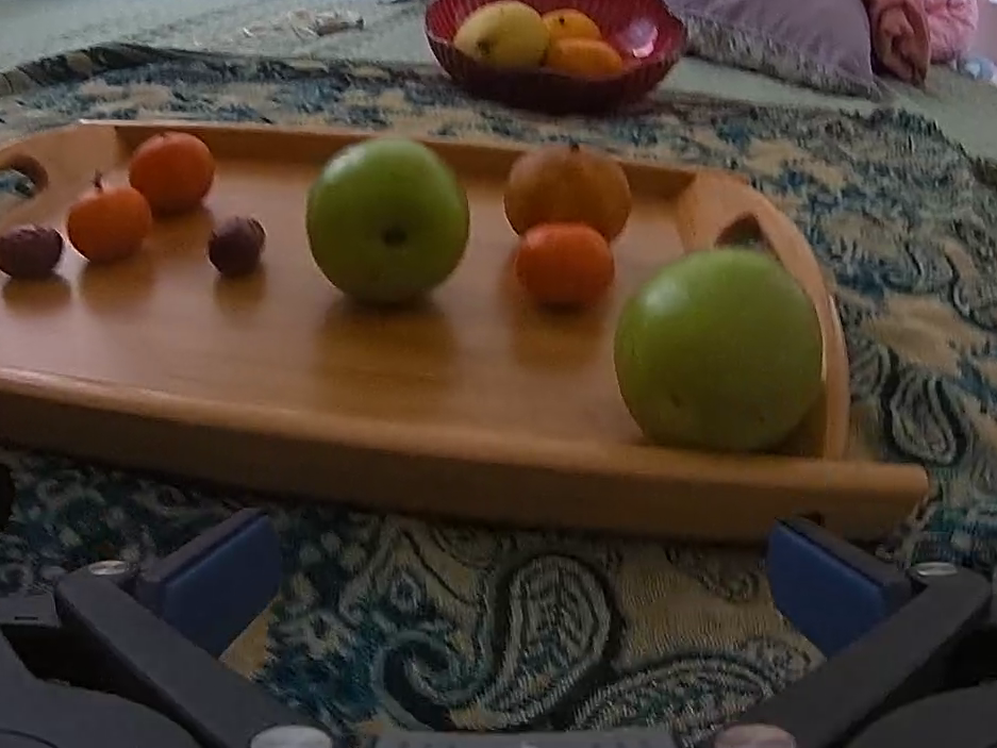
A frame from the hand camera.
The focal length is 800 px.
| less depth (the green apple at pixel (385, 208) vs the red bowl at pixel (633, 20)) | green apple |
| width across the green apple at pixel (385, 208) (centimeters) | 5.5 |
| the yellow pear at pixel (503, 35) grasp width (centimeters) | 6.7 |
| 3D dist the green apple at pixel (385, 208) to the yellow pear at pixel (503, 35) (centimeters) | 37.7 |
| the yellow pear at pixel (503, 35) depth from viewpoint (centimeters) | 57.9 |
